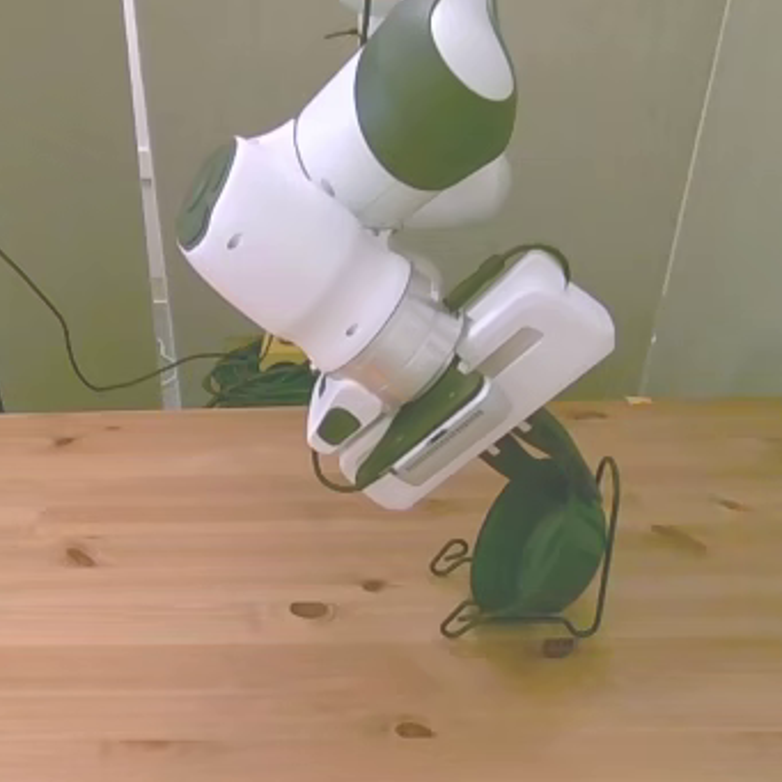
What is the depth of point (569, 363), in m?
0.555
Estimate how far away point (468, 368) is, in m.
0.569
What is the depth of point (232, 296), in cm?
53.5
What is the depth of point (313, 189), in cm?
52.5
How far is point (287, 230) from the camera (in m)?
0.506
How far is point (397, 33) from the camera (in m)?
0.485
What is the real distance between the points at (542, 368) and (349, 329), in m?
0.126
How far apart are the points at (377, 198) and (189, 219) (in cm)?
11.4
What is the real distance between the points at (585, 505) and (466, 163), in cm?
25.9
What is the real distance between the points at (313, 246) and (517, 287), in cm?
12.4
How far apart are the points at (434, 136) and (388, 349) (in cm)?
12.0
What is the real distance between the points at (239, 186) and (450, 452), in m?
0.227
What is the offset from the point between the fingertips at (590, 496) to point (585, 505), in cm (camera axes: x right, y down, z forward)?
-0.6, 0.6, -0.8
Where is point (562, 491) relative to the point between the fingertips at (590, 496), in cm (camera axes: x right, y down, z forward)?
-2.4, -0.3, -1.3
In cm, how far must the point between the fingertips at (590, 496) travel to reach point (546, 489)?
3.7
